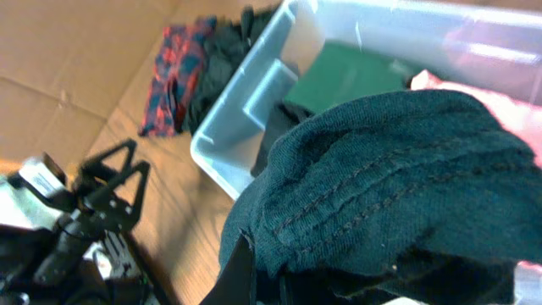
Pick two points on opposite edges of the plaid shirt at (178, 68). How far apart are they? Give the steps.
Actual size ≈ 28.2 cm
Edge pixels: (162, 135), (189, 26)
Apparent size = √((189 - 162)² + (135 - 26)²) = 112 px
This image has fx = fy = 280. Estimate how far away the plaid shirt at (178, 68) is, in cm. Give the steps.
Depth = focal length × actual size / apparent size = 280 × 28.2 / 112 = 70.5 cm
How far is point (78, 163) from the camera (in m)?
0.880
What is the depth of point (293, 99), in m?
0.390
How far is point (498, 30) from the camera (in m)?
0.224
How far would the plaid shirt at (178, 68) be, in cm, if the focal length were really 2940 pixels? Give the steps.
Depth = focal length × actual size / apparent size = 2940 × 28.2 / 112 = 740.2 cm
